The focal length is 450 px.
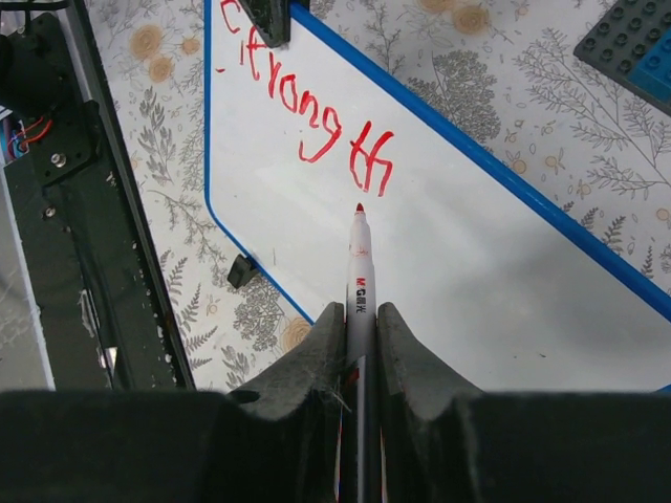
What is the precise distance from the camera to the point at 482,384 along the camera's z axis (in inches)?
9.36

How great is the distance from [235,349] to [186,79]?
0.273 meters

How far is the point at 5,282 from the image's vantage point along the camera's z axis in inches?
18.93

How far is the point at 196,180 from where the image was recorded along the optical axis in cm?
43.7

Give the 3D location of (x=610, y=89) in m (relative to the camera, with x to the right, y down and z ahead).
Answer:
(0.216, -0.127, 0.342)

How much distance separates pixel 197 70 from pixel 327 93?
0.955 ft

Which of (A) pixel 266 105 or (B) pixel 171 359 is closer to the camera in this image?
(A) pixel 266 105

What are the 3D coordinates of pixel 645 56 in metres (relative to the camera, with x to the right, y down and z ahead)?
(0.223, -0.141, 0.311)

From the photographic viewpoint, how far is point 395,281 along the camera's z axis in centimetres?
25.4

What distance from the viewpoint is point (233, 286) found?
37.7 centimetres

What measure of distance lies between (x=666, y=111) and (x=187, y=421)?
408mm

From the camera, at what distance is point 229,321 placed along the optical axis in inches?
15.81

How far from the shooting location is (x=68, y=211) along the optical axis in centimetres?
47.2

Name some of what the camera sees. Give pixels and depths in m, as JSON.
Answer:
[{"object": "whiteboard", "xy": [513, 272], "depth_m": 0.191}, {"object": "red marker", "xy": [360, 267], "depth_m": 0.156}]

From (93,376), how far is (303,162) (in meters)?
0.310

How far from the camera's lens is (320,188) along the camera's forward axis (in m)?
0.266

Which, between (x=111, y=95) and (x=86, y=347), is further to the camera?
(x=111, y=95)

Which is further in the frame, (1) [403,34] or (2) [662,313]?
(1) [403,34]
